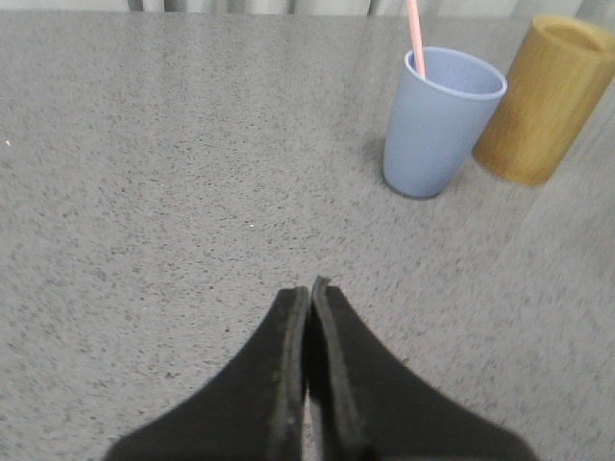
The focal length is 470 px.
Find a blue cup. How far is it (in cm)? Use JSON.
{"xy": [440, 115], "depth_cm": 34.2}
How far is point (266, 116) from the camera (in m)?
0.465
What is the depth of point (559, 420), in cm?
27.3
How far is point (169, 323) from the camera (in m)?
0.275
